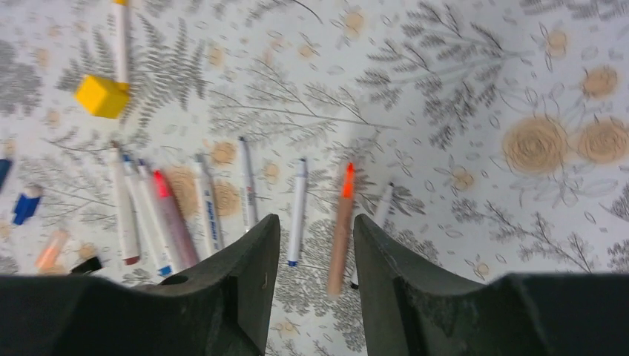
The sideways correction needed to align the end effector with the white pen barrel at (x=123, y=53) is 0.171 m to the left.
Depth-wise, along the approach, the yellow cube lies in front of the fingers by 0.141 m.
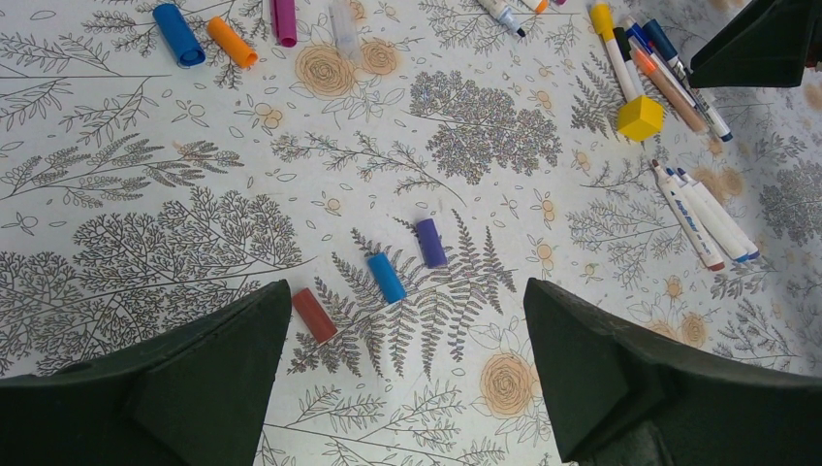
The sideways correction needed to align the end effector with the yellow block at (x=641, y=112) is 0.193 m to the right.
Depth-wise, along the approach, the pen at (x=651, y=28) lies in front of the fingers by 0.322 m.
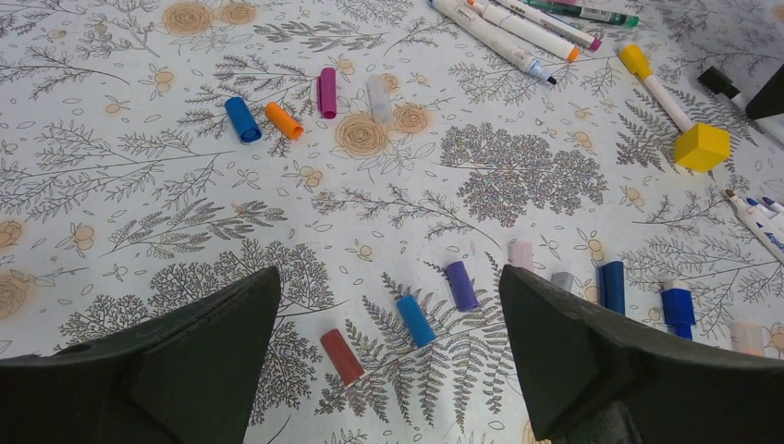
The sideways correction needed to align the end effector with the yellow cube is 0.241 m to the right.
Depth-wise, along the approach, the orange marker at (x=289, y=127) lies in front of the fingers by 0.156 m.
